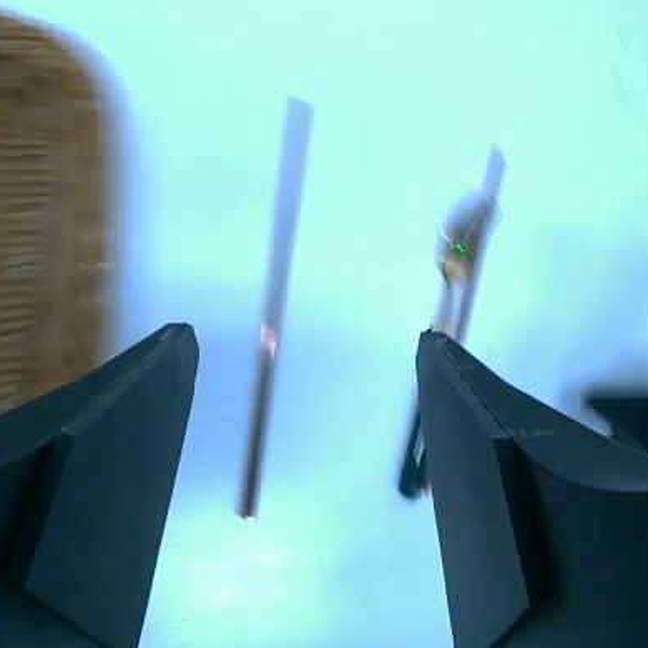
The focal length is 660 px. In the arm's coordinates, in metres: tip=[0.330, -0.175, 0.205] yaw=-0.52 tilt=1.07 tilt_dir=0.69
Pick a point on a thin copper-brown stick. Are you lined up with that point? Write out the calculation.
Thin copper-brown stick: at (299, 113)
Where the gripper would land if it went straight down: (102, 328)
Gap right in the image ~ 0.102 m
Gap up in the image ~ 0.121 m
Image right, in the arm's axes = (cos(yaw), sin(yaw)) = (cos(-0.52), sin(-0.52)) = (0.868, -0.497)
Image up, in the arm's axes = (-sin(yaw), cos(yaw)) = (0.497, 0.868)
Move = gap right * image right + gap up * image up = 0.102 * (0.868, -0.497) + 0.121 * (0.497, 0.868) = (0.149, 0.054) m
Goal = tip + move = (0.330, -0.175) + (0.149, 0.054) = (0.479, -0.121) m
Length of the move = sqrt(0.149**2 + 0.054**2) = 0.158 m
Lined up (within 0.02 m)? 0.158 >= 0.02, so no
